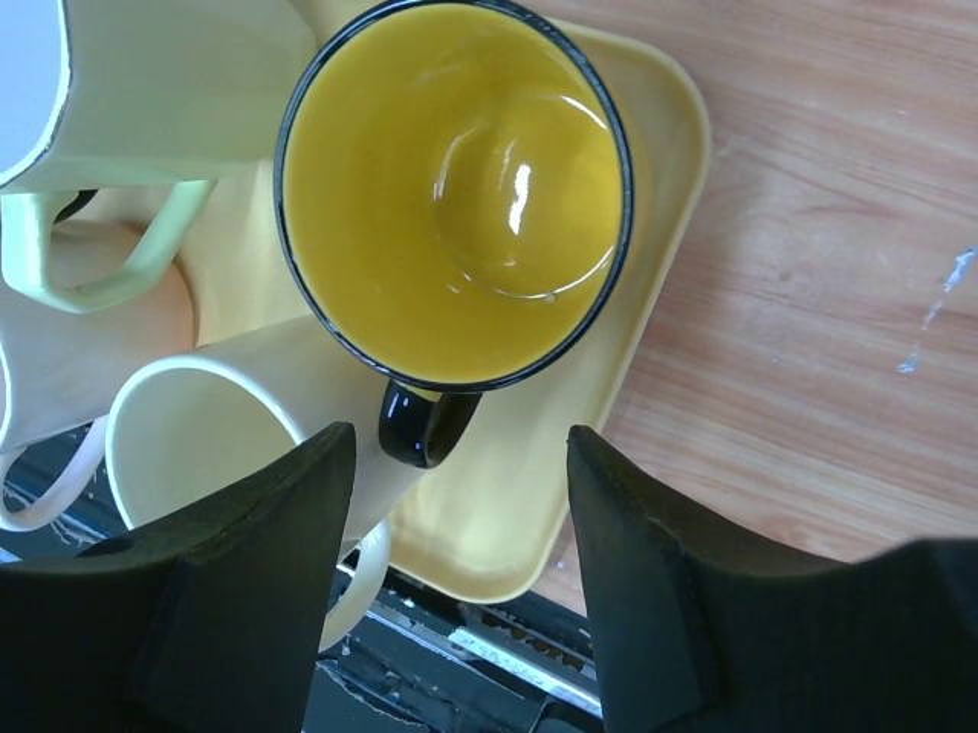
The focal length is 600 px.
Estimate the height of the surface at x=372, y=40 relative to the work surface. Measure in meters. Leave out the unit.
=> 0.085
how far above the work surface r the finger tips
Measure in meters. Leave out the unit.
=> 0.087
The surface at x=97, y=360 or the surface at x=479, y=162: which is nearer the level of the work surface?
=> surface at x=479, y=162
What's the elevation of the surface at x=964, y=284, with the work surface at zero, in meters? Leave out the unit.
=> 0.000
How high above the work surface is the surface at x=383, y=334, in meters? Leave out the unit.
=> 0.077
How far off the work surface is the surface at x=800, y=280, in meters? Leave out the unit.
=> 0.000
